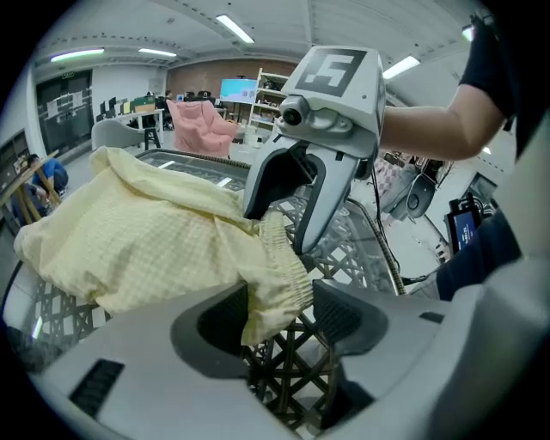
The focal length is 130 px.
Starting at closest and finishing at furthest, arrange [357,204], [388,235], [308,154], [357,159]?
[357,159] → [308,154] → [357,204] → [388,235]

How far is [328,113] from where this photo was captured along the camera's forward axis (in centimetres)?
9.1

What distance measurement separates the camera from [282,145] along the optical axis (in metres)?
0.13

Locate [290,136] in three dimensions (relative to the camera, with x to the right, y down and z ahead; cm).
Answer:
(1.5, -8.5, 12.3)

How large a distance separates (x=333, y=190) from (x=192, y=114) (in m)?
1.97

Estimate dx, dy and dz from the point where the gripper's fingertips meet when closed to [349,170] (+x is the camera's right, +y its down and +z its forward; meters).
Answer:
(0.053, -0.092, -0.014)

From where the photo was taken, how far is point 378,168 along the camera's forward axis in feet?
4.38

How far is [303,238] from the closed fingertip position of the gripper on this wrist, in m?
0.04

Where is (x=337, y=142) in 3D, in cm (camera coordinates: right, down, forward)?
(5.4, -6.7, 10.0)

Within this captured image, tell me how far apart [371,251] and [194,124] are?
195.0 centimetres

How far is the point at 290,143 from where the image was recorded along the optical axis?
0.12 metres

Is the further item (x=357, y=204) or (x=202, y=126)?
(x=202, y=126)

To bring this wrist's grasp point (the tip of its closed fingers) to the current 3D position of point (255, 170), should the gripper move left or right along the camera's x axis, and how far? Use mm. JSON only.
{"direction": "left", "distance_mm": 31}

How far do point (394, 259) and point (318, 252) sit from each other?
0.15 metres

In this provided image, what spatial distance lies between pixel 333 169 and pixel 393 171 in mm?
1717

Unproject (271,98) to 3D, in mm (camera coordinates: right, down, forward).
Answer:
(-121, -3261, 2813)

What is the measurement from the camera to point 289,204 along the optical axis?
23.1cm

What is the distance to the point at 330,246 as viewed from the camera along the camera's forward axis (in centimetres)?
17.9

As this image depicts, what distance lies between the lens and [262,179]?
0.14 meters

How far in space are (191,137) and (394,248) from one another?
2.75 metres

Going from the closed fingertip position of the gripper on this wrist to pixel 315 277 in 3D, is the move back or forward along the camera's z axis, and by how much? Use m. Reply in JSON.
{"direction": "forward", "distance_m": 0.036}

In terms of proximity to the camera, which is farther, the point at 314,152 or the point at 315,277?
the point at 315,277

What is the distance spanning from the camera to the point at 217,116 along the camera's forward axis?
4.443ft

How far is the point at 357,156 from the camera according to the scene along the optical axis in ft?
0.30

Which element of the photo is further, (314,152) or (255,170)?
(255,170)

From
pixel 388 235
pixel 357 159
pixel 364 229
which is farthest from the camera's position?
pixel 388 235

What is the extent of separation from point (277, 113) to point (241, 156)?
6.759 ft
